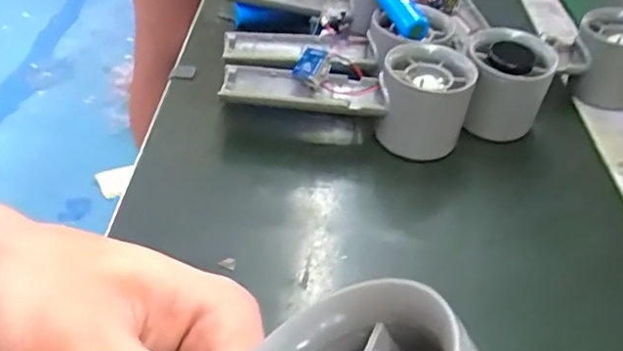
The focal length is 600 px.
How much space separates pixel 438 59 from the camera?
383 millimetres

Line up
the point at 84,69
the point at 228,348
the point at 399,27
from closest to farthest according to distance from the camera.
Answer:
the point at 228,348, the point at 399,27, the point at 84,69

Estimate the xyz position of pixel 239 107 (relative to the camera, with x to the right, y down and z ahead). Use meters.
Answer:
(-0.051, -0.049, 0.431)

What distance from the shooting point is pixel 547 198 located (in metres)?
0.365

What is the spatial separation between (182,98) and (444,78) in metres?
0.192

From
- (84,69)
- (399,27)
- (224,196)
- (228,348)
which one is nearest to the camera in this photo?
(228,348)

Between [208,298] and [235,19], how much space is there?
37.0 cm

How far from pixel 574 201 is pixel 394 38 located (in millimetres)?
154

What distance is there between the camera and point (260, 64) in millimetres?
400

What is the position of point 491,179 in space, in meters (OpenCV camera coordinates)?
(0.115, 0.002, 0.383)

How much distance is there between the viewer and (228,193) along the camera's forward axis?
36.9 cm

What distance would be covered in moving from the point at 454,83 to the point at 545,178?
0.280ft

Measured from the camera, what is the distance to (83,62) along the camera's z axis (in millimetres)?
1784

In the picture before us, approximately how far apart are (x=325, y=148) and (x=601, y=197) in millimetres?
175

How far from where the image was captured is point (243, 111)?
1.422ft

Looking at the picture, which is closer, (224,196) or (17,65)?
(224,196)

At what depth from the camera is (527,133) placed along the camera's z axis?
41.2cm

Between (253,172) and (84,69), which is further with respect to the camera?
(84,69)

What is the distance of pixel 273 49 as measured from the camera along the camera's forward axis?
0.431 meters

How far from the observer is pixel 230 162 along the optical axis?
1.279 ft

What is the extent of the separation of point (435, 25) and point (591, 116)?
13.5 centimetres

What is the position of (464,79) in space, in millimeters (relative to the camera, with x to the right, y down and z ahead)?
(94, -59, 369)

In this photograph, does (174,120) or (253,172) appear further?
(174,120)
